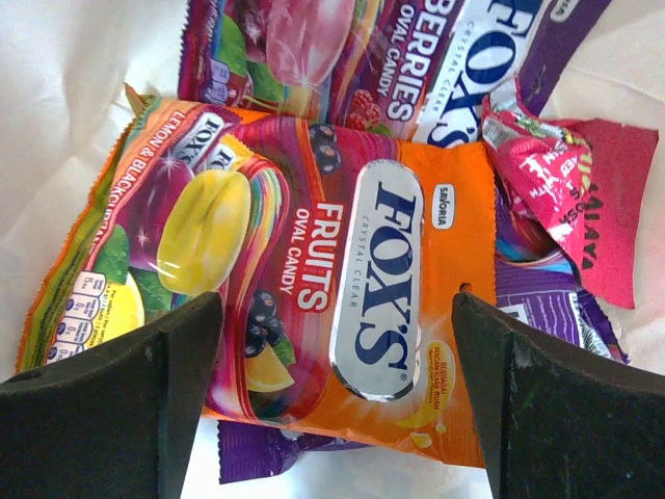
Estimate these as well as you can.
| the pink packet near <566, 192> offset left or right | right 9.4 centimetres |
| gripper advance to level with the pink packet near <566, 192> | 4.2 centimetres |
